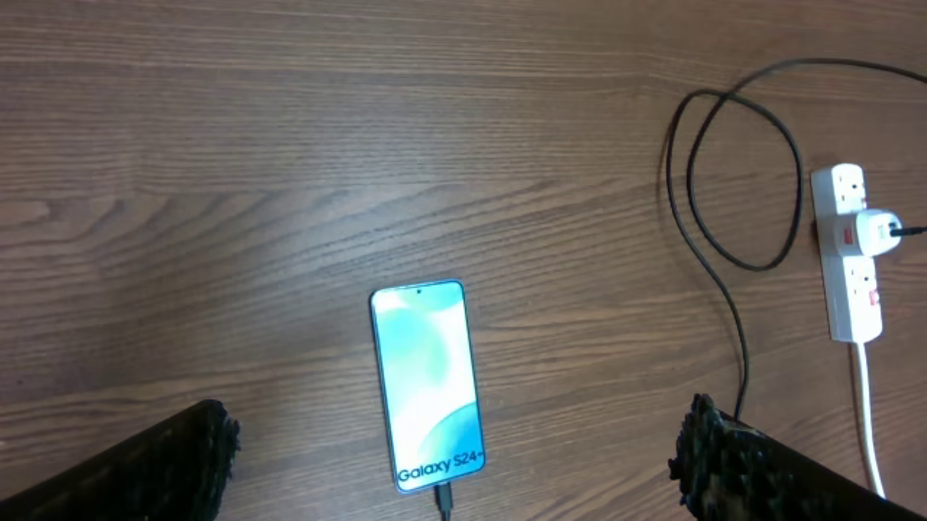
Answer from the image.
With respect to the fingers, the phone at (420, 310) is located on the left.
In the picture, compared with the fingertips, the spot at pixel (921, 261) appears higher.
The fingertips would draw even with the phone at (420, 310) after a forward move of 9.6 in.
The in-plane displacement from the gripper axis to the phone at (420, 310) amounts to 1.4 in to the left and 4.9 in down.
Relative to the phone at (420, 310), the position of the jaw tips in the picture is lower.
